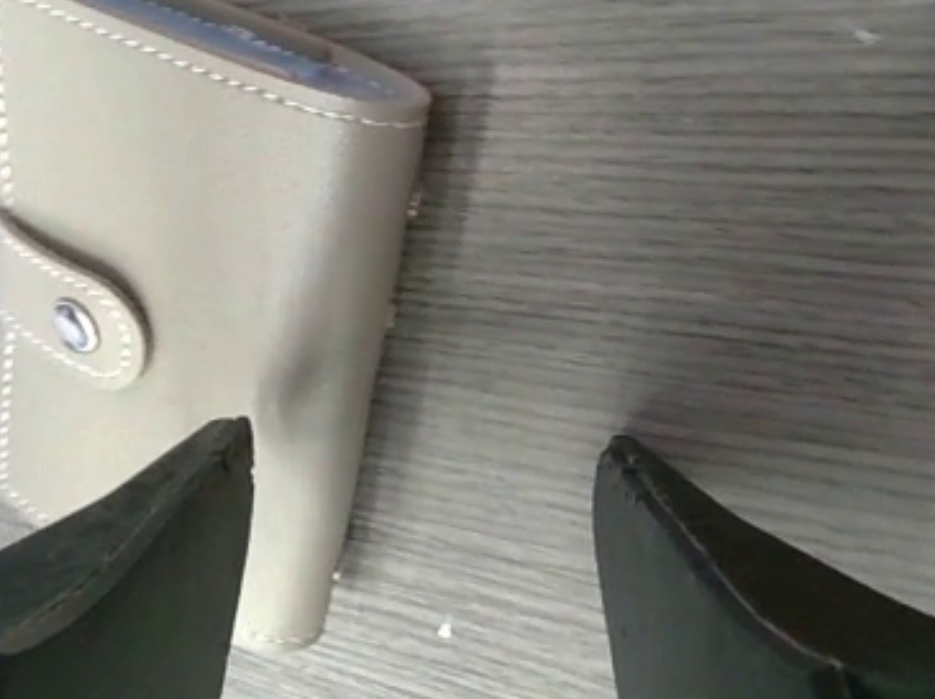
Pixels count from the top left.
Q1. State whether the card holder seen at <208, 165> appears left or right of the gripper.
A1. left

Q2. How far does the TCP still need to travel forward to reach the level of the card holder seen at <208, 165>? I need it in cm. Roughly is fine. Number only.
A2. 3

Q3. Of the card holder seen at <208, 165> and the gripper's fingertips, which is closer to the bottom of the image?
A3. the gripper's fingertips

